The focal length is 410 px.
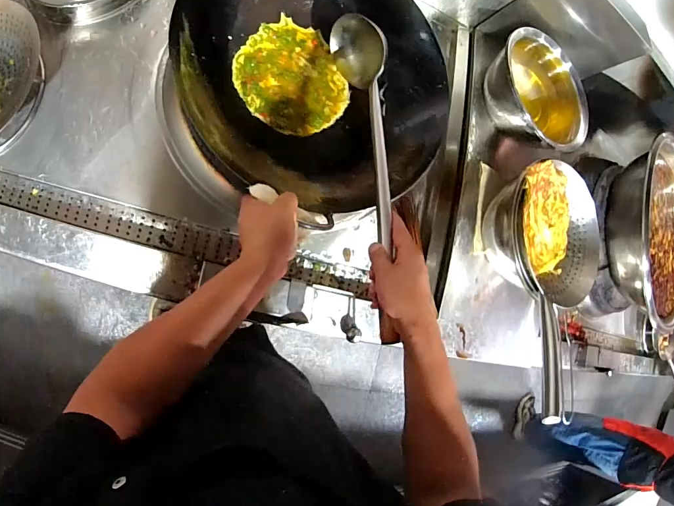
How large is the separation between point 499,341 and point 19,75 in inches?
45.99

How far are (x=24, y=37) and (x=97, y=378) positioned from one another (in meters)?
0.641

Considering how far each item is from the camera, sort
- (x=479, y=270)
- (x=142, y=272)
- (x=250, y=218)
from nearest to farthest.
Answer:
(x=250, y=218)
(x=142, y=272)
(x=479, y=270)

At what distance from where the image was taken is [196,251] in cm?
68.8

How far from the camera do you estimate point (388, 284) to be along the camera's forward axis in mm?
454

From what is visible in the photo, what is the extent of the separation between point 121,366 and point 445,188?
0.723 m

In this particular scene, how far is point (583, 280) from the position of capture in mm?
774

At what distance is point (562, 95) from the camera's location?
2.742 feet

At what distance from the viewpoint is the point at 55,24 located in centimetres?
56.8

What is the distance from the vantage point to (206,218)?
70.6 centimetres

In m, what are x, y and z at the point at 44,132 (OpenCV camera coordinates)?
(-0.537, -0.224, 0.584)

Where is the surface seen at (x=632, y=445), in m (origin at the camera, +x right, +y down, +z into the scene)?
(1.454, 0.922, 1.405)

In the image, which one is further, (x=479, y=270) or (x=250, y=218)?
(x=479, y=270)

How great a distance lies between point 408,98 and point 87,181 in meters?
0.603

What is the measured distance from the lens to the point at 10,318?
110.1 cm

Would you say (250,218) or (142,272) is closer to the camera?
(250,218)

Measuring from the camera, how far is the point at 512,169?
2.847 ft

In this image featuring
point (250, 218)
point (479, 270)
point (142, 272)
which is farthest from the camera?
point (479, 270)

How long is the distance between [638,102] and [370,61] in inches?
41.52

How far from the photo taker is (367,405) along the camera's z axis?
1.648 m

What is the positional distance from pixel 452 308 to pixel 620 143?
104.6cm

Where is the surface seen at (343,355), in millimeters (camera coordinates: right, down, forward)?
(29, 417, 1623)
